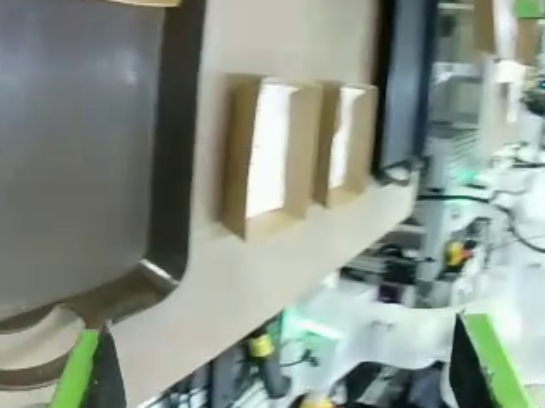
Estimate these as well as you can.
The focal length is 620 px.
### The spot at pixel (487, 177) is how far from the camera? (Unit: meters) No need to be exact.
3.0

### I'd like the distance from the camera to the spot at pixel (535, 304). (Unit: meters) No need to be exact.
2.6

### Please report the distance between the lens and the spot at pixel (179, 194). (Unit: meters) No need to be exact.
0.4

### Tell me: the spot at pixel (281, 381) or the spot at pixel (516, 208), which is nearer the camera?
spot at pixel (281, 381)

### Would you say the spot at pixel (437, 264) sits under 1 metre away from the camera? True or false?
false

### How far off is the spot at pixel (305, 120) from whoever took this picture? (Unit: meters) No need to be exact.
0.7

